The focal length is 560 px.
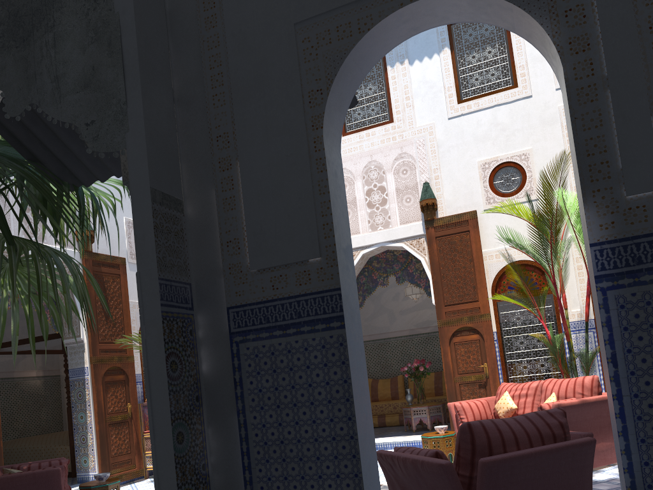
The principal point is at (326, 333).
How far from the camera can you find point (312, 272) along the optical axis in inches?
70.5

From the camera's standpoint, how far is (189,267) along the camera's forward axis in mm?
1968

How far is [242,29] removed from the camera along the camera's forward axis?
191 centimetres

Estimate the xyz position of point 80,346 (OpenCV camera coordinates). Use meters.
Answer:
(-2.60, 0.14, 5.90)

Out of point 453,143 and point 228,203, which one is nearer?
point 228,203

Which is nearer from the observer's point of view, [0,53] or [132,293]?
[0,53]

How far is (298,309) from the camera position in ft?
5.93

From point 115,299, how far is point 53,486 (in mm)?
3145

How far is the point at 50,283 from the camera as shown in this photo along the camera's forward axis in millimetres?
3996

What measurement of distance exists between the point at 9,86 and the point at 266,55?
2.94 feet

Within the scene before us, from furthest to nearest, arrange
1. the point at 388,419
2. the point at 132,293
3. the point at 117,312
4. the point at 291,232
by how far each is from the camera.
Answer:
the point at 388,419
the point at 132,293
the point at 117,312
the point at 291,232

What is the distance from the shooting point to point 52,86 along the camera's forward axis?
1842mm

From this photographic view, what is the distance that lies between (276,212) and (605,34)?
1050 mm

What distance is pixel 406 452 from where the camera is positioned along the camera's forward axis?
8.66 feet

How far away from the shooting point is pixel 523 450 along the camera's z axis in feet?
7.21

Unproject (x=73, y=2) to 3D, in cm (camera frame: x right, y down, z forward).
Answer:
(-83, -108, 182)

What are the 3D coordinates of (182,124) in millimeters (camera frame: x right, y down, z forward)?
(-521, -754, 2014)

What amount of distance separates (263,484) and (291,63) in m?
1.38

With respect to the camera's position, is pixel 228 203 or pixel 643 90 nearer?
pixel 643 90

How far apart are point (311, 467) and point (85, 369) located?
4781mm

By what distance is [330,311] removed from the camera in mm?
1764

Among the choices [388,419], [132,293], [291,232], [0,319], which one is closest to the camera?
[291,232]

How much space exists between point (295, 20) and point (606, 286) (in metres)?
1.29
